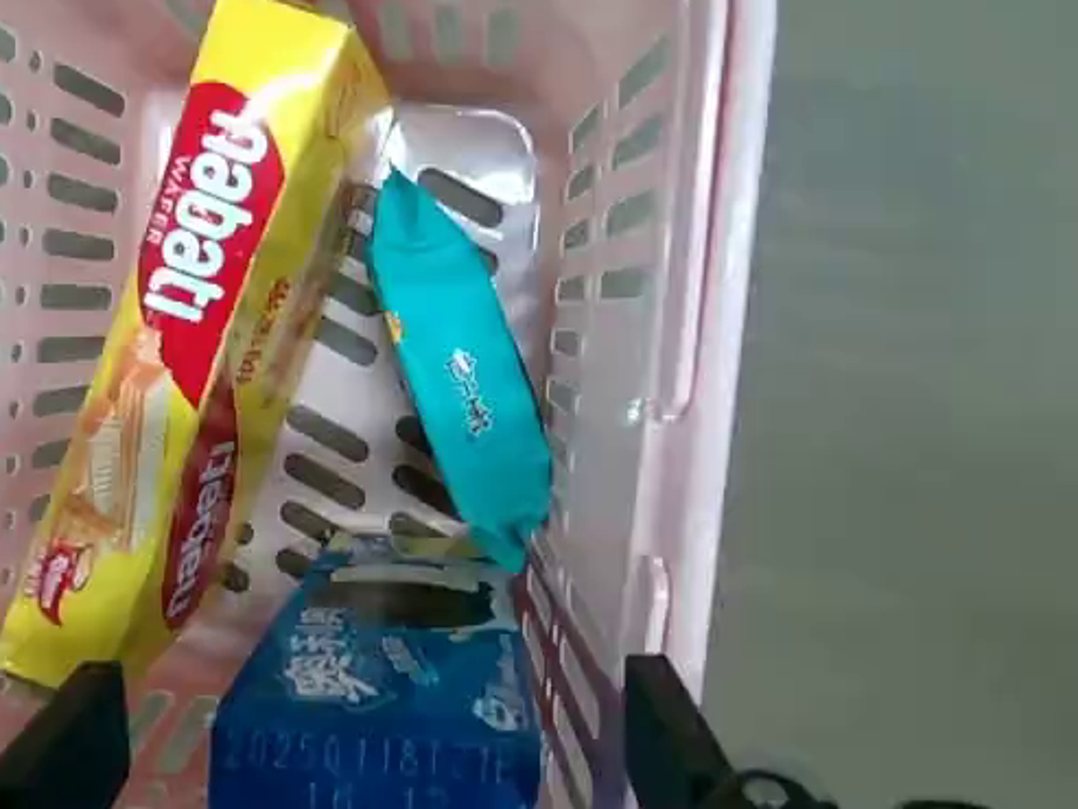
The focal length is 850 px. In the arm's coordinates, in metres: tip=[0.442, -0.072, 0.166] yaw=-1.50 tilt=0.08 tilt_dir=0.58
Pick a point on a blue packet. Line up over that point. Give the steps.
Blue packet: pixel (372, 744)
Spot straight below the gripper: (425, 492)
Gap right in the image ≈ -0.002 m
Gap up in the image ≈ -0.010 m
Image right, in the arm's axes = (cos(yaw), sin(yaw)) = (cos(-1.50), sin(-1.50)) = (0.071, -0.997)
Image up, in the arm's axes = (-sin(yaw), cos(yaw)) = (0.997, 0.071)
Move = gap right * image right + gap up * image up = -0.002 * (0.071, -0.997) + (-0.010) * (0.997, 0.071) = (-0.010, 0.001) m
Target = tip + move = (0.442, -0.072) + (-0.010, 0.001) = (0.432, -0.071) m
Length of the move = sqrt((-0.010)^2 + 0.001^2) = 0.010 m
Lined up to begin with (within 0.02 m)? 0.010 < 0.02, so yes
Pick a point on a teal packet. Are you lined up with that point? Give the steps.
Teal packet: pixel (460, 374)
Spot straight below the gripper: (425, 492)
Gap right in the image ≈ 0.013 m
Gap up in the image ≈ 0.046 m
Image right, in the arm's axes = (cos(yaw), sin(yaw)) = (cos(-1.50), sin(-1.50)) = (0.071, -0.997)
Image up, in the arm's axes = (-sin(yaw), cos(yaw)) = (0.997, 0.071)
Move = gap right * image right + gap up * image up = 0.013 * (0.071, -0.997) + 0.046 * (0.997, 0.071) = (0.047, -0.010) m
Target = tip + move = (0.442, -0.072) + (0.047, -0.010) = (0.489, -0.082) m
Length of the move = sqrt(0.047^2 + (-0.010)^2) = 0.048 m
Lined up (within 0.02 m)? 0.048 >= 0.02, so no
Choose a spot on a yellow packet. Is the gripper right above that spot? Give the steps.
Yellow packet: pixel (197, 331)
Spot straight below the gripper: (425, 492)
Gap right in the image ≈ -0.055 m
Gap up in the image ≈ 0.061 m
Image right, in the arm's axes = (cos(yaw), sin(yaw)) = (cos(-1.50), sin(-1.50)) = (0.071, -0.997)
Image up, in the arm's axes = (-sin(yaw), cos(yaw)) = (0.997, 0.071)
Move = gap right * image right + gap up * image up = -0.055 * (0.071, -0.997) + 0.061 * (0.997, 0.071) = (0.057, 0.059) m
Target = tip + move = (0.442, -0.072) + (0.057, 0.059) = (0.499, -0.013) m
Length of the move = sqrt(0.057^2 + 0.059^2) = 0.082 m
Lined up (within 0.02 m)? 0.082 >= 0.02, so no
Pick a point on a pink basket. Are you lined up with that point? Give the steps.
Pink basket: pixel (722, 167)
Spot straight below the gripper: (425, 492)
Gap right in the image ≈ 0.064 m
Gap up in the image ≈ 0.091 m
Image right, in the arm's axes = (cos(yaw), sin(yaw)) = (cos(-1.50), sin(-1.50)) = (0.071, -0.997)
Image up, in the arm's axes = (-sin(yaw), cos(yaw)) = (0.997, 0.071)
Move = gap right * image right + gap up * image up = 0.064 * (0.071, -0.997) + 0.091 * (0.997, 0.071) = (0.095, -0.057) m
Target = tip + move = (0.442, -0.072) + (0.095, -0.057) = (0.537, -0.129) m
Length of the move = sqrt(0.095^2 + (-0.057)^2) = 0.111 m
Lined up (within 0.02 m)? 0.111 >= 0.02, so no
